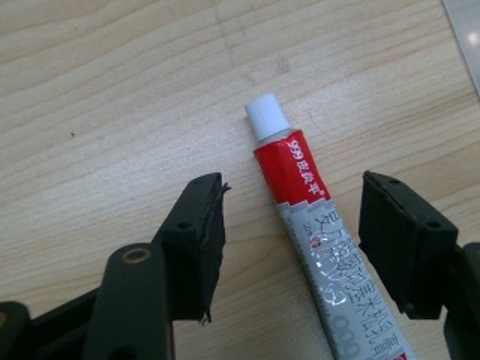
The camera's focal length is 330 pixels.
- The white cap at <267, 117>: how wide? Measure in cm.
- From the image, the width of the white cap at <267, 117> is estimated at 1.4 cm.
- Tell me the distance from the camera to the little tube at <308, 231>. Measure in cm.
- In this image, the depth of the little tube at <308, 231> is roughly 12.6 cm.
